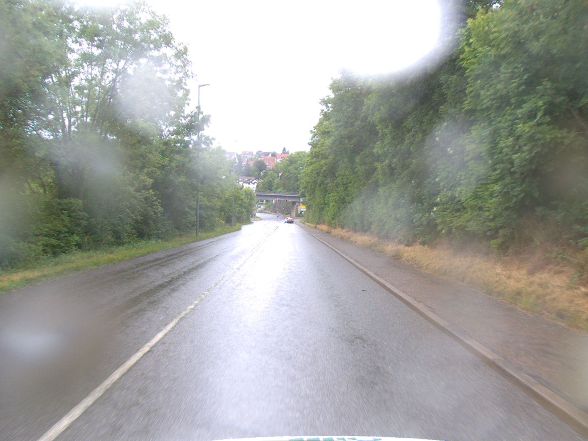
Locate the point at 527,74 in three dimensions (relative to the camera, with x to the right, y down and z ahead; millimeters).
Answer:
(5098, -3051, 12869)

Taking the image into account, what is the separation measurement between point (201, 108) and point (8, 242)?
78.4 ft

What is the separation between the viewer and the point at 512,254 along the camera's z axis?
14213 millimetres

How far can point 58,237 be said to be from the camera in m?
22.1

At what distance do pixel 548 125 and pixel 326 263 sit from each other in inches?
368

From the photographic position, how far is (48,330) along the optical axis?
26.0 feet

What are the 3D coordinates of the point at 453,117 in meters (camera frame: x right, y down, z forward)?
(4.89, -3.01, 18.08)

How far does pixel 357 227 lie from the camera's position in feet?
136

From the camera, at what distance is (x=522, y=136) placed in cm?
1300

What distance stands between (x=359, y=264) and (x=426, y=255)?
127 inches

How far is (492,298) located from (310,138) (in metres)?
50.9

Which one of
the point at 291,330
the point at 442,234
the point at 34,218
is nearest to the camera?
the point at 291,330

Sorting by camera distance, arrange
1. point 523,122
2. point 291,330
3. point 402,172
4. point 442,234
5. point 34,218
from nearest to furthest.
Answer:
point 291,330 → point 523,122 → point 34,218 → point 442,234 → point 402,172

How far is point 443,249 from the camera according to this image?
20.3 meters

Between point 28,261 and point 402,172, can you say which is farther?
point 402,172

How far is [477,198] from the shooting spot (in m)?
16.1

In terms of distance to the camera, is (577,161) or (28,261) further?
(28,261)

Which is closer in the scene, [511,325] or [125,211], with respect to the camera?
[511,325]

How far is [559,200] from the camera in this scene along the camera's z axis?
12.5 meters

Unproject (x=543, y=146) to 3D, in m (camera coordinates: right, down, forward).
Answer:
(4.83, -1.37, 11.39)

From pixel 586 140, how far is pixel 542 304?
3.71 meters

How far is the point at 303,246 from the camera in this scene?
101 ft

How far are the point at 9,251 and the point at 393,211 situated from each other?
18.6 m
